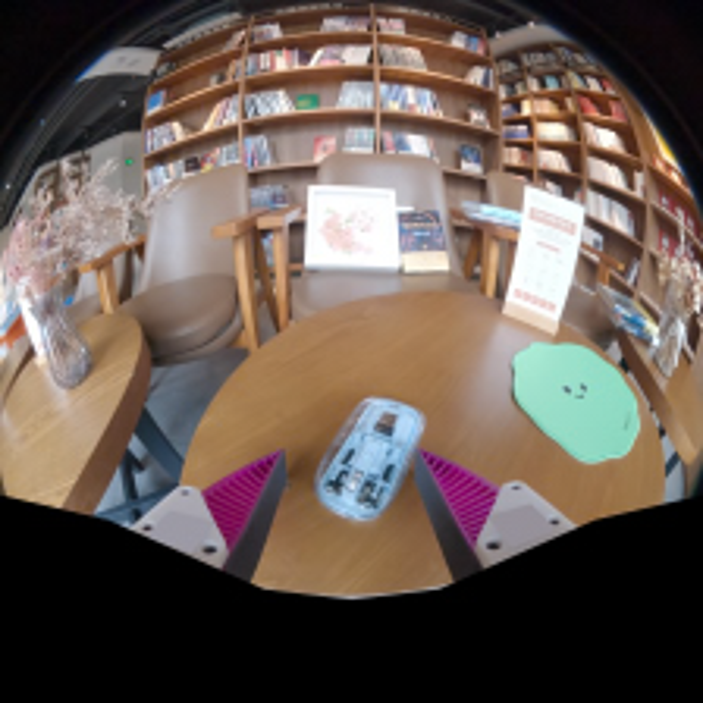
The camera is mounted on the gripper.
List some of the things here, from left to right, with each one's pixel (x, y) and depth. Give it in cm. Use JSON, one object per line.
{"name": "brown leather chair", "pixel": [193, 299], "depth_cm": 68.0}
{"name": "dark book", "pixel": [193, 164], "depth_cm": 137.6}
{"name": "white framed picture", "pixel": [349, 227], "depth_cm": 81.8}
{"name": "brown leather chair", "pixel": [415, 180], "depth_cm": 82.4}
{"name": "dark book", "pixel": [422, 236], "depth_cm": 81.6}
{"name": "dark book", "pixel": [469, 155], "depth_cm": 146.9}
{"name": "white menu sign", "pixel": [550, 224], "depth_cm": 29.5}

